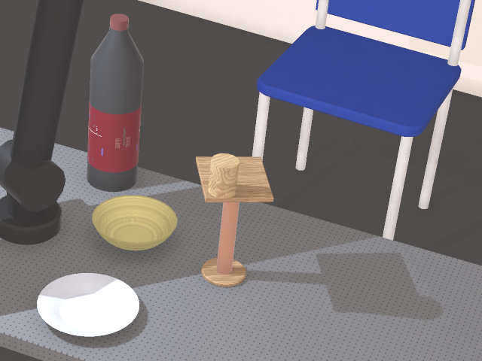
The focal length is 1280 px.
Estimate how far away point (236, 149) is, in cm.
382.1
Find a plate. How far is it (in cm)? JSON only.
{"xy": [88, 304], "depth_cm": 193.9}
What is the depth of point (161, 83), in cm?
411.9
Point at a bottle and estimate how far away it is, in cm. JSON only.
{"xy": [114, 110], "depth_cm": 212.4}
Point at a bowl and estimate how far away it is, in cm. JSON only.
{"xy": [134, 222], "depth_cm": 213.2}
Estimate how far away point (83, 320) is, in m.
1.908
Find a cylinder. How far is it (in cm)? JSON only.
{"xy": [224, 175], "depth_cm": 186.9}
